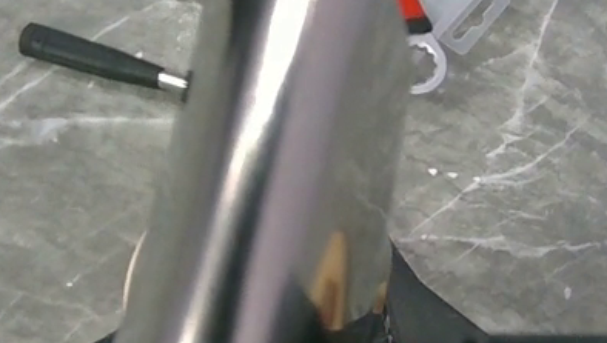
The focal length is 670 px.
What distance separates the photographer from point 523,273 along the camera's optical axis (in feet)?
1.119

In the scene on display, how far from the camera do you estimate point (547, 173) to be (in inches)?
13.94

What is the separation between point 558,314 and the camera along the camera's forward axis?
336mm

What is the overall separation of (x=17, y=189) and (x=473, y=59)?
10.06 inches

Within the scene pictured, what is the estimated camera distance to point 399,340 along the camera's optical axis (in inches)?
3.28

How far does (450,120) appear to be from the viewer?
36.2 centimetres

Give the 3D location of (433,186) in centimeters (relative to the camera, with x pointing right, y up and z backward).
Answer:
(7.0, -0.8, -35.3)

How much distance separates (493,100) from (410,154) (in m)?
0.057

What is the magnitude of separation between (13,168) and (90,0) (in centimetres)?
10.3

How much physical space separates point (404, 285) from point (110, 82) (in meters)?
0.300

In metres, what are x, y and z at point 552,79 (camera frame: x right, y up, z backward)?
(0.140, 0.052, -0.367)

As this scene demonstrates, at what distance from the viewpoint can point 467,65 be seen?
370 mm

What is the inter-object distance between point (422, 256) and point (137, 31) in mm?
200

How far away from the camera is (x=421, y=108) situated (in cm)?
36.4

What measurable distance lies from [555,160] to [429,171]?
70 millimetres

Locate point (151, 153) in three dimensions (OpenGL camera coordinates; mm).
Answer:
(-80, 10, -360)

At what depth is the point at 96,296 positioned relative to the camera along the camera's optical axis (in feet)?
1.124

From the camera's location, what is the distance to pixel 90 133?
0.364 meters
